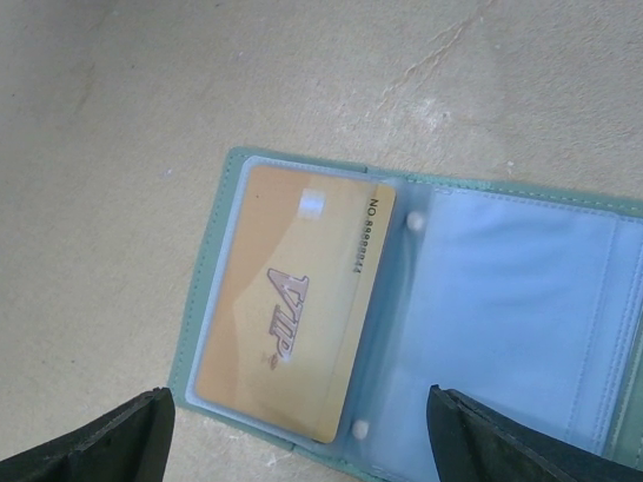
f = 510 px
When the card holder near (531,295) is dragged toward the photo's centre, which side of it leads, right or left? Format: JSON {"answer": "left"}
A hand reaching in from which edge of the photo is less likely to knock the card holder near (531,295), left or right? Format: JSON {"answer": "left"}
